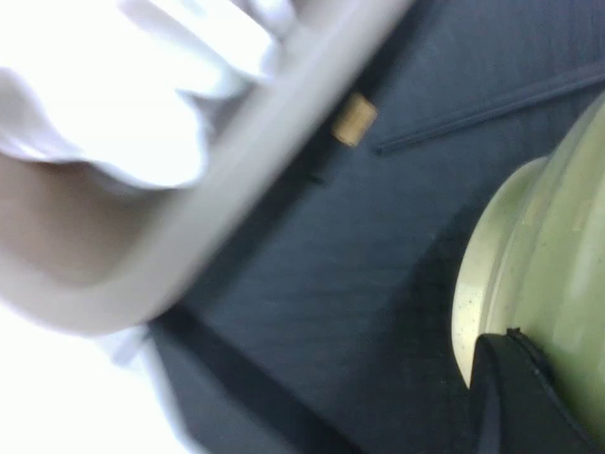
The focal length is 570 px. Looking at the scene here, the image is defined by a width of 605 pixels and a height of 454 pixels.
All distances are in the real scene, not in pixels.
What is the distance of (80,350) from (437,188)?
17.9 cm

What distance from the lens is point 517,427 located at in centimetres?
8.6

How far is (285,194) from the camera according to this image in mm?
259

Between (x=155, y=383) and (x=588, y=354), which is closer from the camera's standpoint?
(x=588, y=354)

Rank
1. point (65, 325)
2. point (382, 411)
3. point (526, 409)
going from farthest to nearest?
1. point (382, 411)
2. point (65, 325)
3. point (526, 409)

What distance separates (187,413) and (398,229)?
0.129 meters

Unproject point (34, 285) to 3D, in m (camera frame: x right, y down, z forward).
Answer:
(-0.102, 0.022, 0.221)

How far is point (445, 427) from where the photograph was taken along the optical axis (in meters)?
0.272

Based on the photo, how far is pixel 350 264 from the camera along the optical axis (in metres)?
0.264

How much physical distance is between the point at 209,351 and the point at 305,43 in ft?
0.469

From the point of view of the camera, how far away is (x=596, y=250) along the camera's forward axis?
3.60 inches

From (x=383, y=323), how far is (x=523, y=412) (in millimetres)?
181

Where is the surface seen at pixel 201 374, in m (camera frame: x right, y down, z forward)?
(-0.046, 0.068, 0.264)

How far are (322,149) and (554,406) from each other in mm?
183

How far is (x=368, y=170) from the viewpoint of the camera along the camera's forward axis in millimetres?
259

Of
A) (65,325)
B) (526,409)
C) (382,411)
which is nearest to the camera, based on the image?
(526,409)

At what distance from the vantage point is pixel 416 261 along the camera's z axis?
0.869 ft

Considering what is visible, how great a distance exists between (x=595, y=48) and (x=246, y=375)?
217mm

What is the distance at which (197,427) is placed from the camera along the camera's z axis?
0.264 meters

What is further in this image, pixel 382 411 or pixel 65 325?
pixel 382 411

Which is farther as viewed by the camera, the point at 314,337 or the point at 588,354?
the point at 314,337

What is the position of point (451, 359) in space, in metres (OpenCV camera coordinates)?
(0.071, 0.063, 0.270)

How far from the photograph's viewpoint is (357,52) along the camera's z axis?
0.243m
